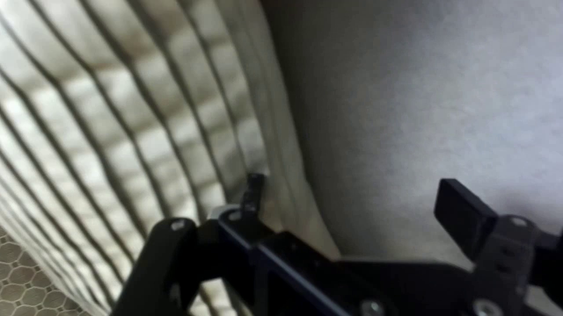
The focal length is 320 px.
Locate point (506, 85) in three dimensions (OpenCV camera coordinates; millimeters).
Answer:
(118, -38, 172)

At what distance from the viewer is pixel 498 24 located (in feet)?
0.532

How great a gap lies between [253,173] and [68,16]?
9.3cm

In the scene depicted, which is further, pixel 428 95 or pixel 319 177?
pixel 319 177

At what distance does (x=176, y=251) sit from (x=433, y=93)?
167 millimetres

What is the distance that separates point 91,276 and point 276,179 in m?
0.100

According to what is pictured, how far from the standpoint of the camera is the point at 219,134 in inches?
5.58

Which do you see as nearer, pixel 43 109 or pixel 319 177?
pixel 43 109

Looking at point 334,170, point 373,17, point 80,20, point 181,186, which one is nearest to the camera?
point 80,20

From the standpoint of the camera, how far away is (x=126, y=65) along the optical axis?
0.117 meters

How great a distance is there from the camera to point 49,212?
13.8cm

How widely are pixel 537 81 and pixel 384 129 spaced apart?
0.274ft

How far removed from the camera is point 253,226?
0.365 feet

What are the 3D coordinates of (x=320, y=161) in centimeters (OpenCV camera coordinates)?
(2.9, 0.3, 25.6)

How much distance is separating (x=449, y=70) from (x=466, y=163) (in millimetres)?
59

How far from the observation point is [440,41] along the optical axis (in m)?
0.178

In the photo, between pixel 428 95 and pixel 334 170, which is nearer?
pixel 428 95

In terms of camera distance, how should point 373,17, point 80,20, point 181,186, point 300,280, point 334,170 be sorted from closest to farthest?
point 300,280
point 80,20
point 181,186
point 373,17
point 334,170

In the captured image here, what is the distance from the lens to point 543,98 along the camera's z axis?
0.166 m

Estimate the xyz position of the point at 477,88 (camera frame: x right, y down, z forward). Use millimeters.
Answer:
(107, -38, 179)

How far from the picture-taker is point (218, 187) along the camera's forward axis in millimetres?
147

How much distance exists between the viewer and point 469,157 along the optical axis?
198 millimetres

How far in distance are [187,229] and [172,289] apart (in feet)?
0.085
